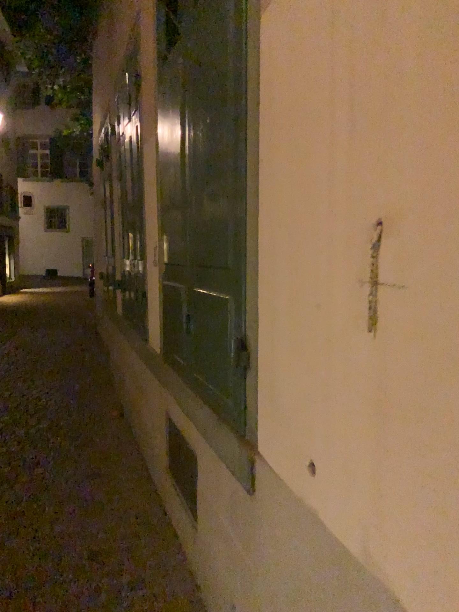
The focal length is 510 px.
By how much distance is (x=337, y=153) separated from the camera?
1.07 metres

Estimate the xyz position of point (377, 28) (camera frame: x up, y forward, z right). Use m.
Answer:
(0.48, 0.91, 0.27)

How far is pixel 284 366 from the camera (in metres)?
1.38

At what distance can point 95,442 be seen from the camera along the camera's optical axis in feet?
13.0

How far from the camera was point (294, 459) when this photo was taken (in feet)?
4.37

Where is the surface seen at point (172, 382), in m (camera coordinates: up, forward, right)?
(-0.45, 2.75, -0.30)

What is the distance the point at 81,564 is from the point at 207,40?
2.42 metres

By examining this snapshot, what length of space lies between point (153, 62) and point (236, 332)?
1977 mm

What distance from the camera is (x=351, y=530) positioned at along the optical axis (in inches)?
41.7

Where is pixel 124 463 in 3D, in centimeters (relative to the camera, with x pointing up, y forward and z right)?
(-115, 357, -73)

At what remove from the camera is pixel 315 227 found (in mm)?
1170

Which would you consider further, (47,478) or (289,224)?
(47,478)

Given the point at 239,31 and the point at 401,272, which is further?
the point at 239,31

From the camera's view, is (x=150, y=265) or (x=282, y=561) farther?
(x=150, y=265)

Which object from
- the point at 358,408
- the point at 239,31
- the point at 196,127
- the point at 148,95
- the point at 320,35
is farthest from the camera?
the point at 148,95

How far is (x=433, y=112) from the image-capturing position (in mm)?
790

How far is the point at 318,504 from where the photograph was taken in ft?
3.96

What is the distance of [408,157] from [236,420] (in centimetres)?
118

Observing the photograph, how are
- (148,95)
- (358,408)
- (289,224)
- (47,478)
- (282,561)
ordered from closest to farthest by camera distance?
(358,408) → (289,224) → (282,561) → (148,95) → (47,478)

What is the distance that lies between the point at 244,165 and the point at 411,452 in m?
1.10

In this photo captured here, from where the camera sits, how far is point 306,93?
120 centimetres

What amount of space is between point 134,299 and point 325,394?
3.52 m

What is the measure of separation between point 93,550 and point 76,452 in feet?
4.30
